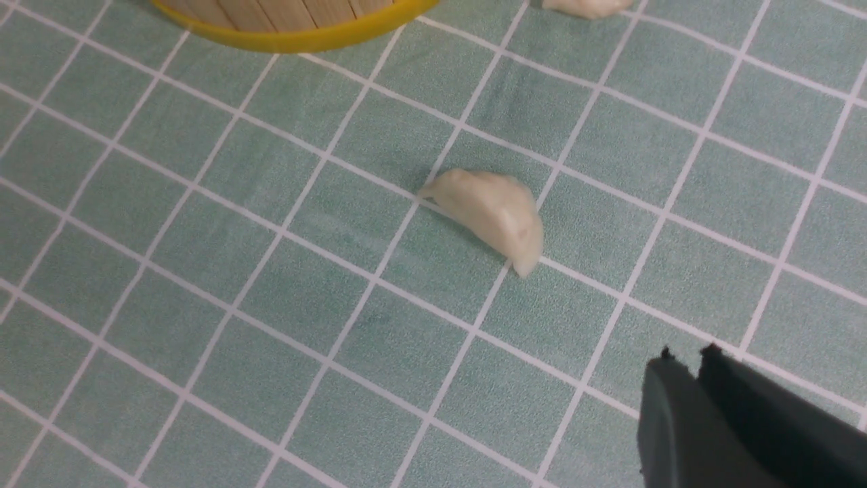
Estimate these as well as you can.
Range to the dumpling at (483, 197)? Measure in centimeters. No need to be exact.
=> Estimated at 24 centimeters.
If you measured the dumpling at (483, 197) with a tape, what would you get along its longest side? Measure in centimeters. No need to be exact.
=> Roughly 5 centimeters.
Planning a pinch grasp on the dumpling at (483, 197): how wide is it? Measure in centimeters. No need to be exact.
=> Approximately 3 centimeters.
